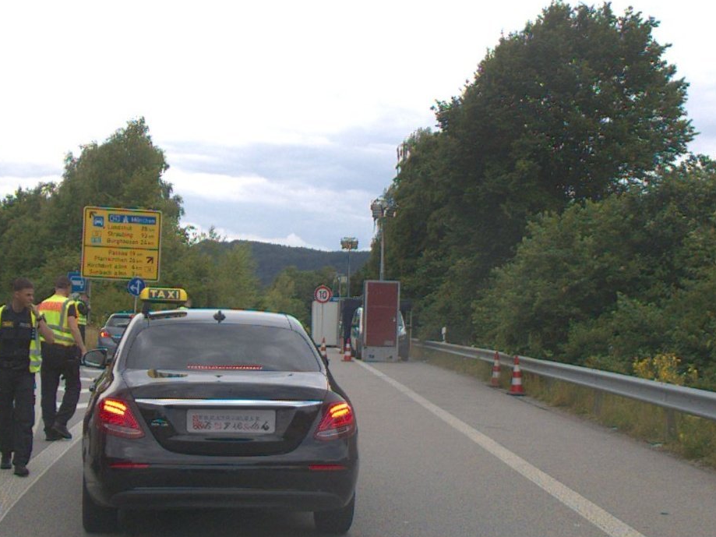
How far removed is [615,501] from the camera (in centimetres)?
1056

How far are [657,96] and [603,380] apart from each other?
2641 centimetres

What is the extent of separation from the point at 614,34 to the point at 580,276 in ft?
65.3

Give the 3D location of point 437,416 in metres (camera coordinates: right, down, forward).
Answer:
(1.19, 2.12, 18.94)

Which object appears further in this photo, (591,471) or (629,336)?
(629,336)

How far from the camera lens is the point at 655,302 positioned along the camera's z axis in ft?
85.4

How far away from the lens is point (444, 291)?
5812 centimetres

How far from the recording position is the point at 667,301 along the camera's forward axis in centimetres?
2551

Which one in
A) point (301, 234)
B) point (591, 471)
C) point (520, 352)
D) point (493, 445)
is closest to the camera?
point (591, 471)

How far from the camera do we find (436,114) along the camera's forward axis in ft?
153

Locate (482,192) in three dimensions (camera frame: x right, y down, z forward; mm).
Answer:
(4294, -2479, 43940)

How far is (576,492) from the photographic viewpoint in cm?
1105

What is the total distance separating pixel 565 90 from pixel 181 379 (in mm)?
36418

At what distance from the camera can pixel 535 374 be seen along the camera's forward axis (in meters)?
26.0

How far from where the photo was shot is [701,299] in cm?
2199

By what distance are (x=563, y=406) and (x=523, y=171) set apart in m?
21.3

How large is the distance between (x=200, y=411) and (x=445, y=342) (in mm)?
34952

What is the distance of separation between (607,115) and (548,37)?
128 inches

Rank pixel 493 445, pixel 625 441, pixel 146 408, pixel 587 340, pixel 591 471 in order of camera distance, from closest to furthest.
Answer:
1. pixel 146 408
2. pixel 591 471
3. pixel 493 445
4. pixel 625 441
5. pixel 587 340

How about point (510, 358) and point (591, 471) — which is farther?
point (510, 358)

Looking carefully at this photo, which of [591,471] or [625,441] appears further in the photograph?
[625,441]

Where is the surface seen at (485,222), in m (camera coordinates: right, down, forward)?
(4.65, -1.59, 46.56)

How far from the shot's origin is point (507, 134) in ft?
144
